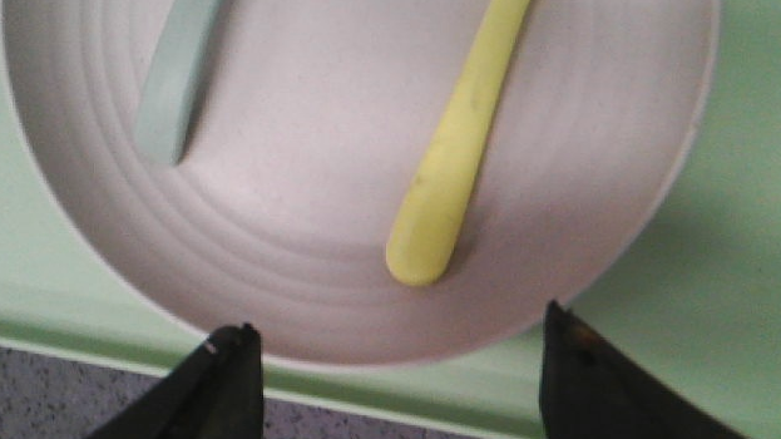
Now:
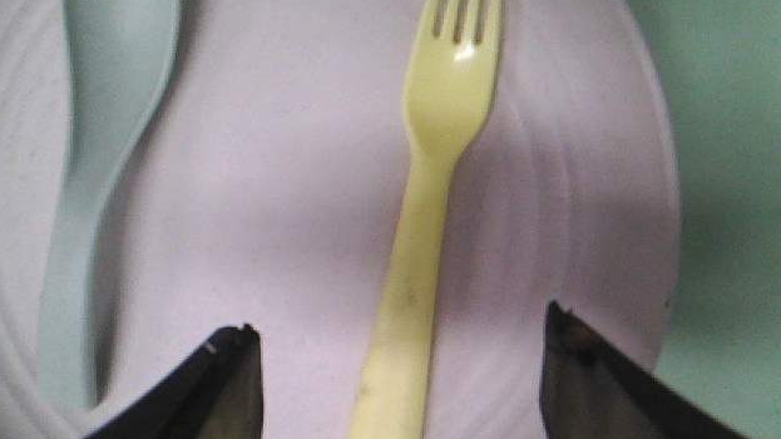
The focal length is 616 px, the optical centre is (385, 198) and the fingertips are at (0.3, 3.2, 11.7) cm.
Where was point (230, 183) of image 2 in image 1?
out of view
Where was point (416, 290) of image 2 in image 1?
[479, 101]
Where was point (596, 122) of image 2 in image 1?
out of view
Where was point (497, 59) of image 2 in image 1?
out of view
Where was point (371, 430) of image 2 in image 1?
[418, 216]
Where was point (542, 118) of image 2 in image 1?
out of view
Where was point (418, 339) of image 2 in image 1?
[473, 142]
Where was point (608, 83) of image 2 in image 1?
out of view
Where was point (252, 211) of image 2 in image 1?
[345, 14]
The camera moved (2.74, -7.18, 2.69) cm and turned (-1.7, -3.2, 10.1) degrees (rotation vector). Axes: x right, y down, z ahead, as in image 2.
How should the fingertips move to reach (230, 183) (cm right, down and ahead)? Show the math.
In image 1: out of view, so can't triangulate
Depth by eye ~ 18.8 cm
Right of the camera = (x - centre x) * depth / focal length = (230 - 385) * 18.8 / 616 = -4.7 cm
Down from the camera = (y - centre y) * depth / focal length = (183 - 198) * 18.8 / 616 = -0.5 cm
Offset = (right, down, depth) - fingertips = (-4.7, -0.5, 18.8) - (0.3, 3.2, 11.7) = (-5.0, -3.7, 7.1) cm
Between the fingers? no
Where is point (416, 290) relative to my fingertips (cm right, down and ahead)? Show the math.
In image 1: (479, 101)
Lens distortion: small
Without the rotation = (479, 101) rotated by (1.7, 3.2, -10.1) degrees = (495, 63)
Parallax in y = 63 - 290 = -227 px
Pixels from centre = 63 - 198 = -135 px
Depth = (focal length * move down - pixels from centre * move ahead) / parallax = (616 * (-7.18) - (-135) * 2.69) / (-227) = (-4422.88 - (-363.15)) / (-227) = -4059.73 / (-227) = 17.9 cm
Right of the camera = (x - centre x) * depth / focal length = (416 - 385) * 17.9 / 616 = 0.9 cm
Down from the camera = (y - centre y) * depth / focal length = (290 - 198) * 17.9 / 616 = 2.7 cm
Offset = (right, down, depth) - fingertips = (0.9, 2.7, 17.9) - (0.3, 3.2, 11.7) = (0.6, -0.5, 6.2) cm
Between the fingers? no
